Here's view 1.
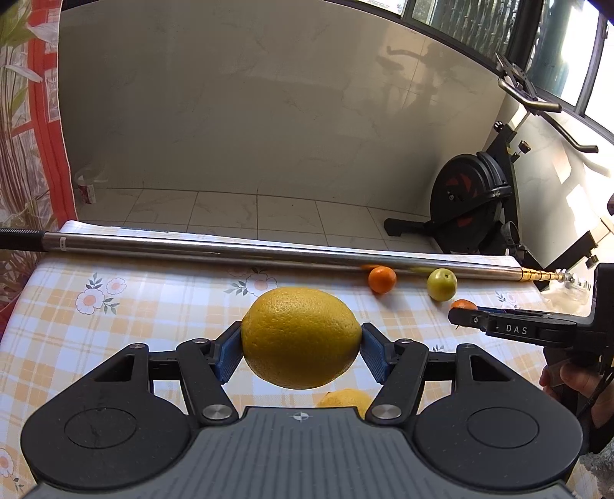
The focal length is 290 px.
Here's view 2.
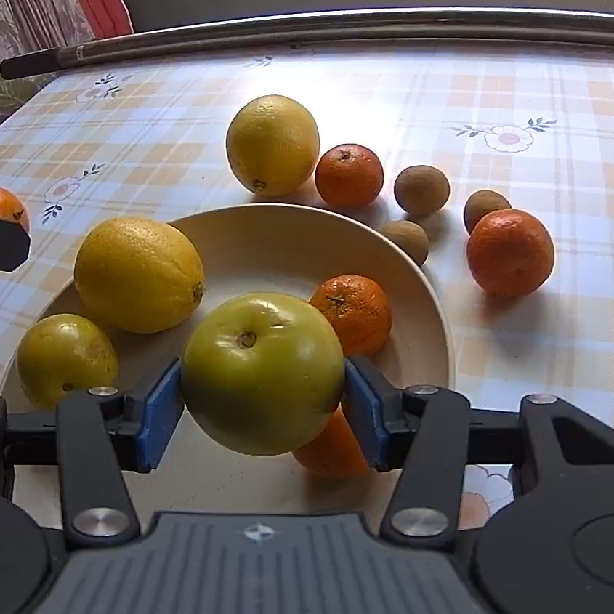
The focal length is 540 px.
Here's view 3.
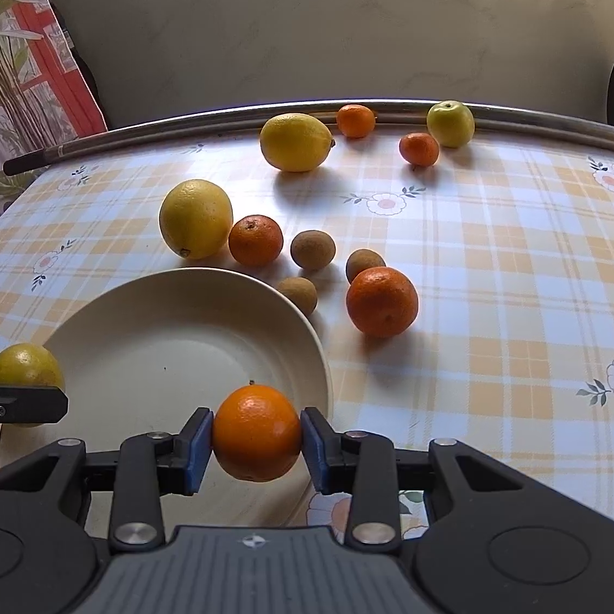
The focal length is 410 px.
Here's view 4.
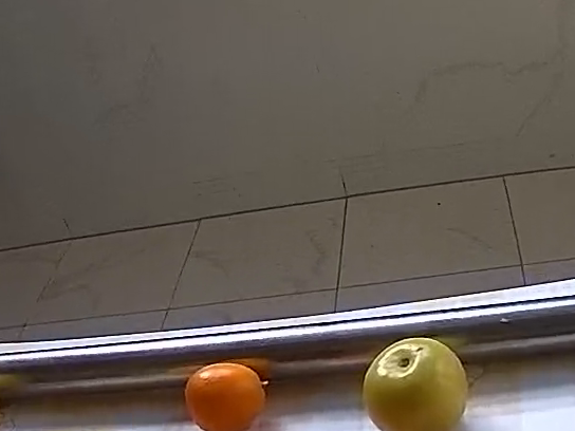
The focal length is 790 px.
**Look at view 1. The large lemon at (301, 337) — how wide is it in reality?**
Around 55 millimeters

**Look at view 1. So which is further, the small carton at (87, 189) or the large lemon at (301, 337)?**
The small carton

